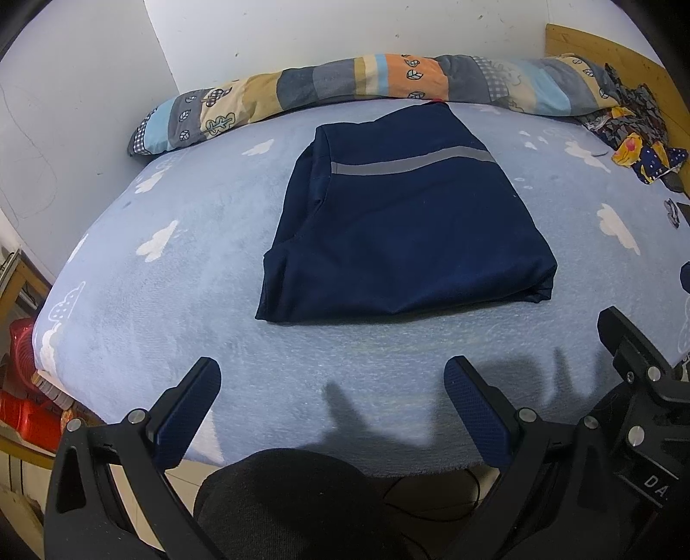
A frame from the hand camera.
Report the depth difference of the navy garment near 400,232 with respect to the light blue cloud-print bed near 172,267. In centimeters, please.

-9.7 cm

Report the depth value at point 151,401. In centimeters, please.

19.9 cm

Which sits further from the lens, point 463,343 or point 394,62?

Point 394,62

